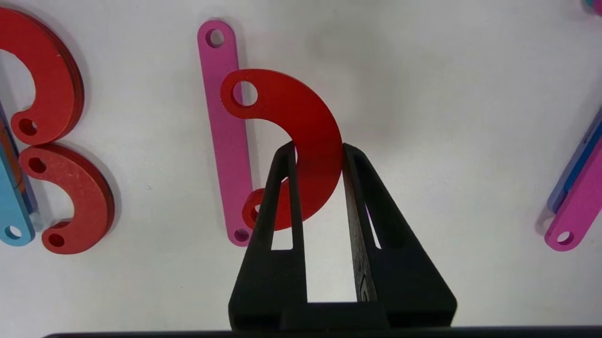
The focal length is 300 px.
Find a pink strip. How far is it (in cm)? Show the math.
Location: (226, 122)
Edges: (214, 19), (244, 246)
Apparent size = √((244 - 214)² + (246 - 19)²) = 229 px
Actual size ≈ 12.9 cm
Distance = focal length · actual size / apparent size = 300 · 12.9 / 229 = 16.9 cm
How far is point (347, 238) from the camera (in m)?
0.19
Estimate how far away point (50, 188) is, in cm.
18.6
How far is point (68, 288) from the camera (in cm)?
21.1
